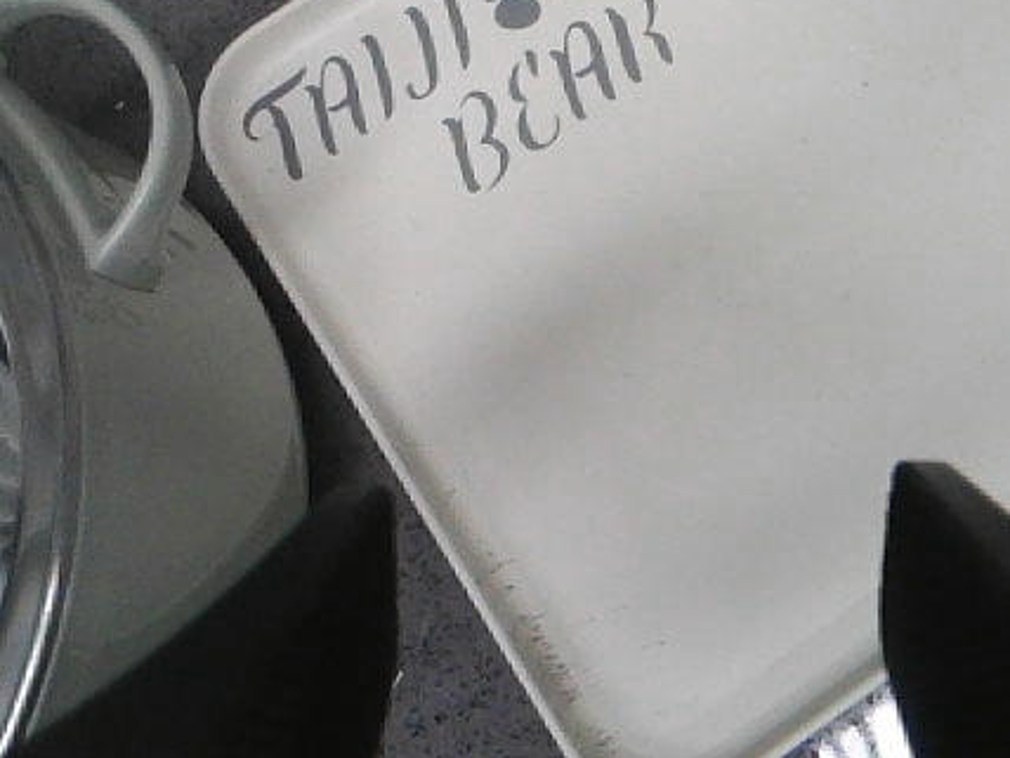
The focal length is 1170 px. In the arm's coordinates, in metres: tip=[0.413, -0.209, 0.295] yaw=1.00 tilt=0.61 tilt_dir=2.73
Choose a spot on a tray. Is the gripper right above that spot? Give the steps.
Tray: at (820, 123)
Spot straight below the gripper: (695, 529)
Gap right in the image ~ 0.038 m
Gap up in the image ~ 0.121 m
Image right, in the arm's axes = (cos(yaw), sin(yaw)) = (cos(1.00), sin(1.00)) = (0.540, 0.841)
Image up, in the arm's axes = (-sin(yaw), cos(yaw)) = (-0.841, 0.540)
Move = gap right * image right + gap up * image up = 0.038 * (0.540, 0.841) + 0.121 * (-0.841, 0.540) = (-0.081, 0.097) m
Target = tip + move = (0.413, -0.209) + (-0.081, 0.097) = (0.332, -0.112) m
Length of the move = sqrt((-0.081)**2 + 0.097**2) = 0.126 m
Lined up (within 0.02 m)? 0.126 >= 0.02, so no
